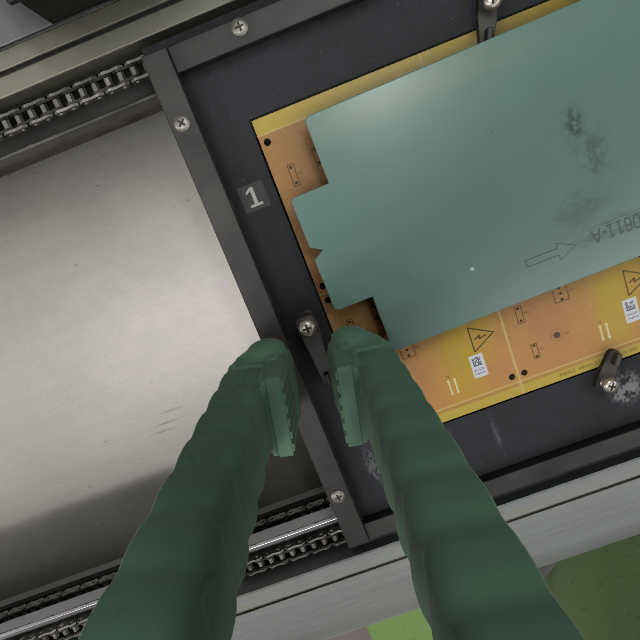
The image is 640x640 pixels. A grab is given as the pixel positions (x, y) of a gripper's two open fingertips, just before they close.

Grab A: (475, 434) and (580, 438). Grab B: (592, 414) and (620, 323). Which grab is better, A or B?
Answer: B

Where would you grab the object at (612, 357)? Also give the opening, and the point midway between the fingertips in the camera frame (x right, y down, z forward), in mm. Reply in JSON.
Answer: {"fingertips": [[575, 368], [636, 371]], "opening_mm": 31, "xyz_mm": [142, 25, 263]}

